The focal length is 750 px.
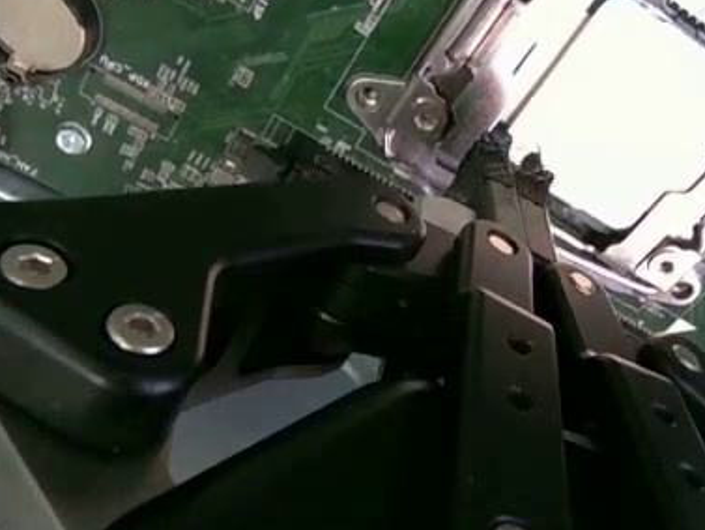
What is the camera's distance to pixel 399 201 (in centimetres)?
11.7

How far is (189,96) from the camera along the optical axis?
170mm

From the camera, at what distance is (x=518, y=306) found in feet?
0.338

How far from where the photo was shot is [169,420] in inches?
2.97

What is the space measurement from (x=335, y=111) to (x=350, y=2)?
25 mm

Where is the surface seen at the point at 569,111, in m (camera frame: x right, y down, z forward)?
(0.046, -0.033, 0.153)

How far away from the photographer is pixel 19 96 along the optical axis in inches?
6.90

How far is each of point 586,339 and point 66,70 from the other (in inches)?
4.87

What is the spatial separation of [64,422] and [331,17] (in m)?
0.109

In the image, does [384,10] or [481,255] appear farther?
[384,10]

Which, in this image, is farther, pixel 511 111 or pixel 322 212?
pixel 511 111

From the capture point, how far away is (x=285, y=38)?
160mm

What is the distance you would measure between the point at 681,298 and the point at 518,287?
0.098 metres

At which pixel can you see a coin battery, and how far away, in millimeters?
[40,23], 159 millimeters

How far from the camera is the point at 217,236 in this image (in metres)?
0.092

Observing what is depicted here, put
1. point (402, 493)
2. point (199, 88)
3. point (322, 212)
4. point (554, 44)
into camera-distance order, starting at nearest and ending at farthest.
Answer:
point (402, 493) < point (322, 212) < point (554, 44) < point (199, 88)

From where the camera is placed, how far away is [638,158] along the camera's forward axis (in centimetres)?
15.7

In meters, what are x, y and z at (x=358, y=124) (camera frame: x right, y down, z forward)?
(0.002, -0.032, 0.169)

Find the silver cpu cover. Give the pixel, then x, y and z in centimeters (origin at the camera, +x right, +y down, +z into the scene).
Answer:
(489,30), at (2.8, -4.8, 14.8)
